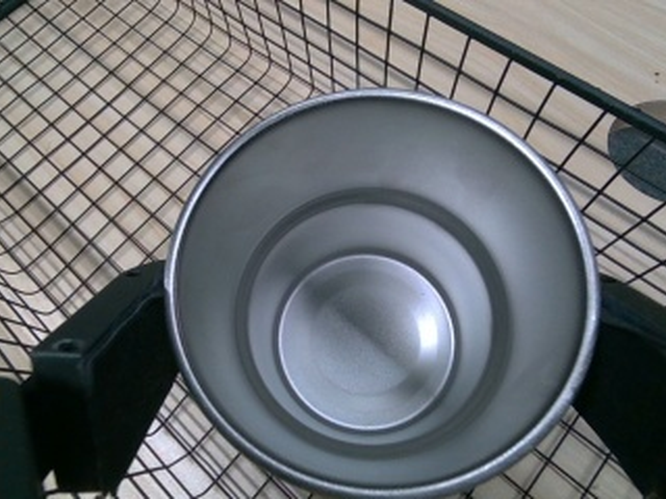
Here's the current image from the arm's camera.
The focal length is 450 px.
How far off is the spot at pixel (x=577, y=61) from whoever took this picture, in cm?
Approximately 20.6 centimetres
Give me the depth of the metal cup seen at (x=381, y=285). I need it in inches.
Approximately 4.2 inches
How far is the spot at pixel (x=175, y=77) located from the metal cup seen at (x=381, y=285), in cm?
Approximately 16.6 centimetres
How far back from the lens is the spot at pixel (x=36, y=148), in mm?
Approximately 204 millimetres
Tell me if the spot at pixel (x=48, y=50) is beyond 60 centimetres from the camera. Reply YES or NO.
NO
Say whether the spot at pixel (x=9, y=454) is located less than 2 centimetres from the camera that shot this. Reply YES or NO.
NO
